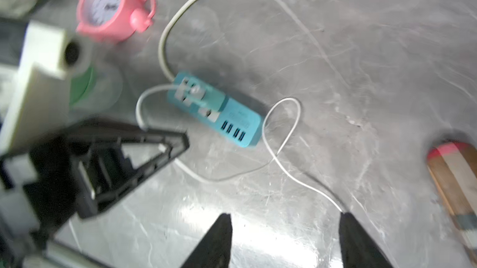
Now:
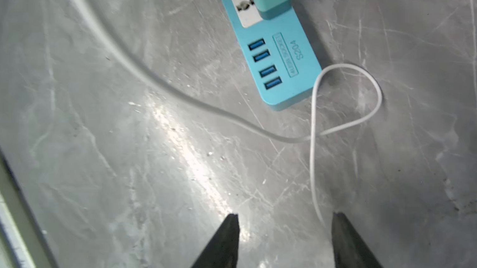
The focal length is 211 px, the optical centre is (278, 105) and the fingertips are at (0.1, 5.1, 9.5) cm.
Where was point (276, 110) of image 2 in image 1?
[254, 146]
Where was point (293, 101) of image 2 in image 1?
[257, 136]
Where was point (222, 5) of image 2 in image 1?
[197, 119]
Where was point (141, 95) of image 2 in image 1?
[186, 191]
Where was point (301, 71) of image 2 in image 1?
[250, 121]
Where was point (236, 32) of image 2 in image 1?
[212, 126]
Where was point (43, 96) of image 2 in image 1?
[137, 231]
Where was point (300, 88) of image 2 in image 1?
[254, 129]
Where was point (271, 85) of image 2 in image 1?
[241, 137]
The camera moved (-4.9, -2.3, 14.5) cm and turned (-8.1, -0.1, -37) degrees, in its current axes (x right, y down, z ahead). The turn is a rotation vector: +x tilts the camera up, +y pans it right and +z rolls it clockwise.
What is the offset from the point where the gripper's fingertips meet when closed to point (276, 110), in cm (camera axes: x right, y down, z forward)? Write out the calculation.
Same point in image 1: (254, 146)
Lens distortion: small, but non-square pixels can throw off triangulation
Estimated depth ≈ 18.1 cm
Right of the camera = (x - centre x) · depth / focal length = (276 - 278) · 18.1 / 211 = -0.2 cm
Down from the camera = (y - centre y) · depth / focal length = (110 - 105) · 18.1 / 211 = 0.4 cm
Offset = (right, down, depth) - fingertips = (-0.2, 0.4, 18.1) - (0.1, 5.1, 9.5) = (-0.3, -4.7, 8.6) cm
Between the fingers? no
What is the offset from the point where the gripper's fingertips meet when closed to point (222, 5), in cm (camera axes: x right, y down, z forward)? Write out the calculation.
Same point in image 1: (197, 119)
Lens distortion: small, but non-square pixels can throw off triangulation
Estimated depth ≈ 20.7 cm
Right of the camera ≈ -5.6 cm
Down from the camera ≈ -9.2 cm
Offset = (right, down, depth) - fingertips = (-5.6, -9.2, 20.7) - (0.1, 5.1, 9.5) = (-5.7, -14.3, 11.2) cm
Between the fingers? no
